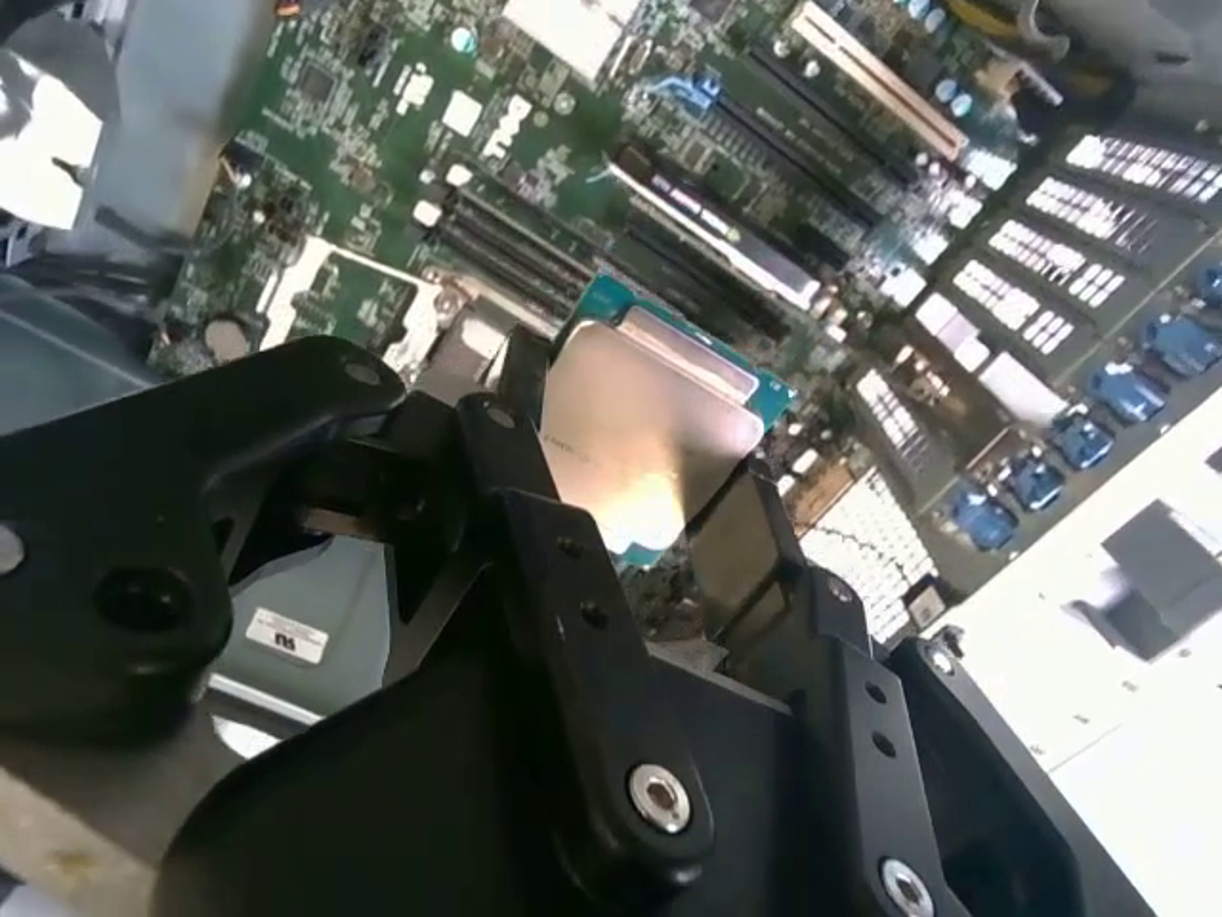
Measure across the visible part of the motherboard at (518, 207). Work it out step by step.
True size ~ 33.4 cm
Edges: (209, 207), (980, 207)
Apparent size = 980 - 209 = 771 px
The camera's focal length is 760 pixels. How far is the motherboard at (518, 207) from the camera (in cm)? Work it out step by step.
Distance = focal length * true size / apparent size = 760 * 33.4 / 771 = 32.9 cm
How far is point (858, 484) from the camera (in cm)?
34.9
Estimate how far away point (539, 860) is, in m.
0.062
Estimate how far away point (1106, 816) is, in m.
0.594
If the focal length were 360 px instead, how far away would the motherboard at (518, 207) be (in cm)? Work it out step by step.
Distance = focal length * true size / apparent size = 360 * 33.4 / 771 = 15.6 cm
